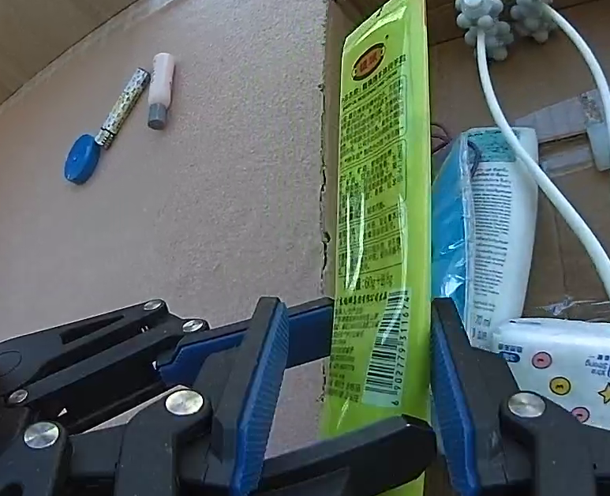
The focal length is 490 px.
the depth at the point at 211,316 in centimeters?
The point at 211,316 sits 30.0 cm from the camera.
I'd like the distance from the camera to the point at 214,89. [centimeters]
The point at 214,89 sits 36.3 cm from the camera.
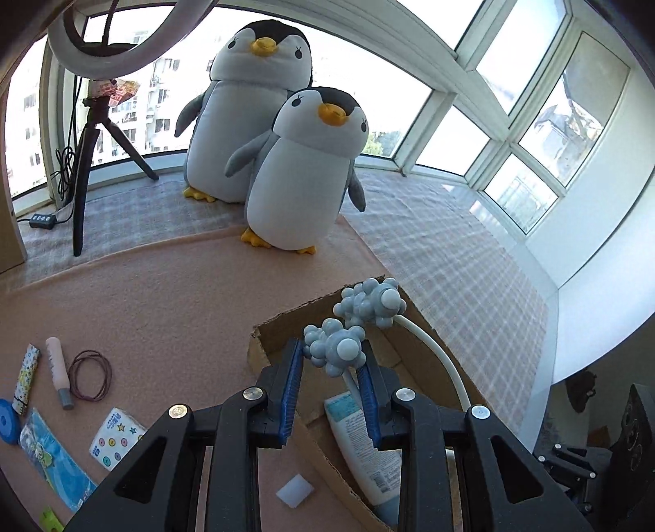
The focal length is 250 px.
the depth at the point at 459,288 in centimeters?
The point at 459,288 sits 45.7 cm from the camera.
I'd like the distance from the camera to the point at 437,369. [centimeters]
The point at 437,369 sits 25.4 cm from the camera.
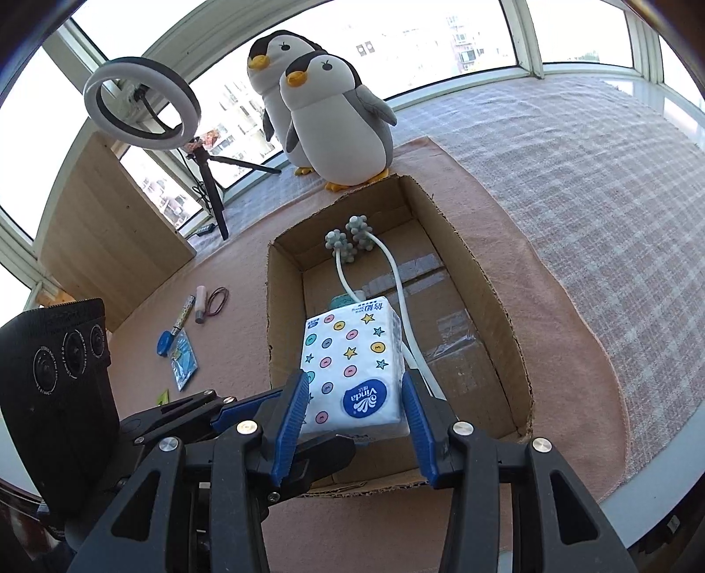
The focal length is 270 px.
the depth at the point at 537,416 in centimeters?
The point at 537,416 sits 15.9 cm from the camera.
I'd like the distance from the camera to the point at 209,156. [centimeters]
The point at 209,156 sits 42.2 cm from the camera.
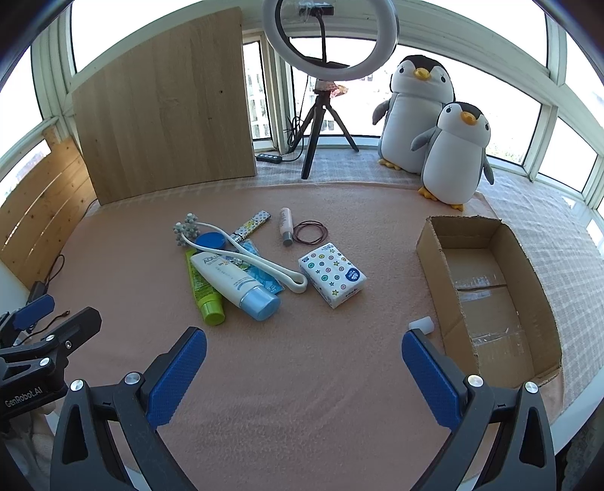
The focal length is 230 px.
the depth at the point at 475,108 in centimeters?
The point at 475,108 sits 25.5 cm from the camera.
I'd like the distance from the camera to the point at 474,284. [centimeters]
The point at 474,284 sits 28.0 cm from the camera.
